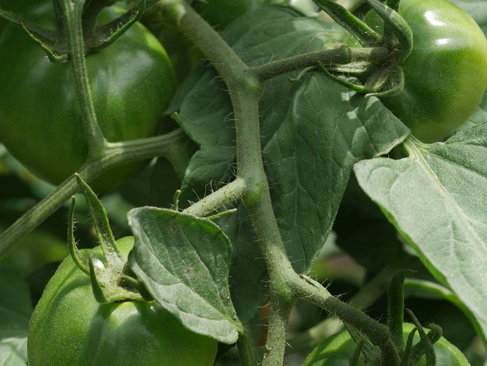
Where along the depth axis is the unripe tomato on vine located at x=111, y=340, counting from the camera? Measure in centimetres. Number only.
40.0
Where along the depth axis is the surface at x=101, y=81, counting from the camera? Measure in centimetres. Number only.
46.4
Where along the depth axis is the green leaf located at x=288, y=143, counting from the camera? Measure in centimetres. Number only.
44.4
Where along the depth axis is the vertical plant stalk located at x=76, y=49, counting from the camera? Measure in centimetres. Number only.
45.0
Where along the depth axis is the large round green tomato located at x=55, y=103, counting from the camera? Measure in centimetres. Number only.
46.3
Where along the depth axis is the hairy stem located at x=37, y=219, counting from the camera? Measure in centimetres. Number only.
46.0
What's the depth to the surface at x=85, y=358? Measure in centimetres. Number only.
40.1
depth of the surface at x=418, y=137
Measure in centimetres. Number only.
45.4
